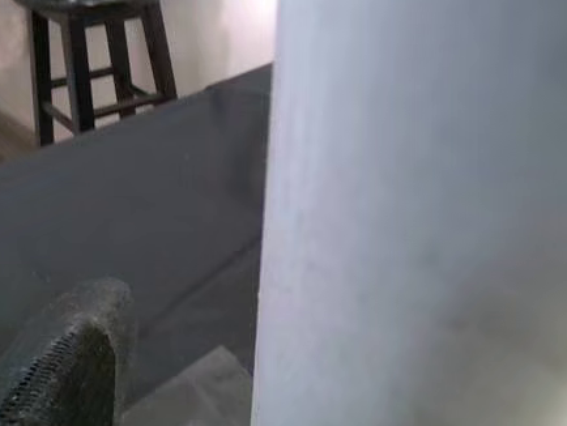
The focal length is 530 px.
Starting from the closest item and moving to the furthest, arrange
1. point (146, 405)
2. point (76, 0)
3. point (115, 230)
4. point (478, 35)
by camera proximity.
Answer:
point (478, 35) < point (146, 405) < point (115, 230) < point (76, 0)

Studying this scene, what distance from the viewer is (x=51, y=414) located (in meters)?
0.06

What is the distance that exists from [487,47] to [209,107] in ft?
1.15

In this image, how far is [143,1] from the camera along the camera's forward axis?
2.780 ft

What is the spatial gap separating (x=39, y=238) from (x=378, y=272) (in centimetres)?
23.2

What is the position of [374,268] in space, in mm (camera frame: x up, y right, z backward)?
(-6, 9, -56)

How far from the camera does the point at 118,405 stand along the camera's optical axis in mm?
80

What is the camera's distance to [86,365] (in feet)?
0.23

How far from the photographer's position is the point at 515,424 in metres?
0.06

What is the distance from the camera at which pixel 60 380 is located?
0.214 ft

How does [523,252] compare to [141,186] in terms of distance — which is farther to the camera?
[141,186]

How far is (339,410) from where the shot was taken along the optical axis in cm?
6.4

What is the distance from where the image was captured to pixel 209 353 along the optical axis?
0.687 feet

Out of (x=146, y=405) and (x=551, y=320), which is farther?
(x=146, y=405)

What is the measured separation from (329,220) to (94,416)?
0.04m

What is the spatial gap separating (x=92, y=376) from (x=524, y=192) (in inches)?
2.35

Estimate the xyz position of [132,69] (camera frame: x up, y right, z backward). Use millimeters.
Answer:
(299, -316, -1083)

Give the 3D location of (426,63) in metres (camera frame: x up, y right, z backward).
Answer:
(0.013, 0.012, -0.047)

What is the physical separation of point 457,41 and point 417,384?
3.7 centimetres

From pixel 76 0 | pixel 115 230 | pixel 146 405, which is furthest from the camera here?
pixel 76 0

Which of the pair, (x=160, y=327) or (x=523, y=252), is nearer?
(x=523, y=252)

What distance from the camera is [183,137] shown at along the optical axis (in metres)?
0.35

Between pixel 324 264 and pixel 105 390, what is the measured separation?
42 mm
